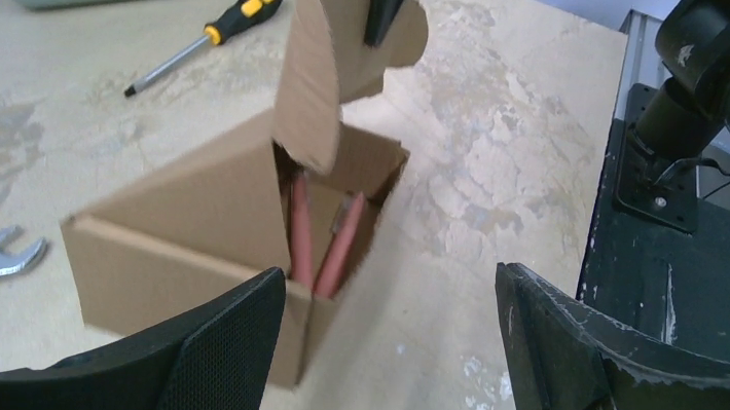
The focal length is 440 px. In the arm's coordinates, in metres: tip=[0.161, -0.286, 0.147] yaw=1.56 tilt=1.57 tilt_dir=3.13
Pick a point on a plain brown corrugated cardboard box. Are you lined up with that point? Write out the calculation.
Plain brown corrugated cardboard box: at (184, 233)
Spot straight below the gripper: (368, 399)
Error right in the image ≈ -0.077 m
Error up in the image ≈ 0.016 m
Image right, in the arm's axes = (cos(yaw), sin(yaw)) = (cos(1.56), sin(1.56)) = (0.011, 1.000)
Image up, in the arm's axes = (-sin(yaw), cos(yaw)) = (-1.000, 0.011)
Move = error right × image right + error up × image up = -0.077 × (0.011, 1.000) + 0.016 × (-1.000, 0.011) = (-0.017, -0.077) m
Goal = tip + move = (0.161, -0.286) + (-0.017, -0.077) = (0.144, -0.363) m
Length of the move = √((-0.017)² + (-0.077)²) = 0.079 m
Lined up (within 0.02 m)? 0.079 ≥ 0.02, so no
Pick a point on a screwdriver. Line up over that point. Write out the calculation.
Screwdriver: at (254, 9)
Spot straight below the gripper: (368, 399)
Error right in the image ≈ -0.144 m
Error up in the image ≈ 0.349 m
Image right, in the arm's axes = (cos(yaw), sin(yaw)) = (cos(1.56), sin(1.56)) = (0.011, 1.000)
Image up, in the arm's axes = (-sin(yaw), cos(yaw)) = (-1.000, 0.011)
Move = error right × image right + error up × image up = -0.144 × (0.011, 1.000) + 0.349 × (-1.000, 0.011) = (-0.351, -0.140) m
Goal = tip + move = (0.161, -0.286) + (-0.351, -0.140) = (-0.190, -0.426) m
Length of the move = √((-0.351)² + (-0.140)²) = 0.378 m
Lined up before the move (within 0.02 m)? 0.378 ≥ 0.02, so no
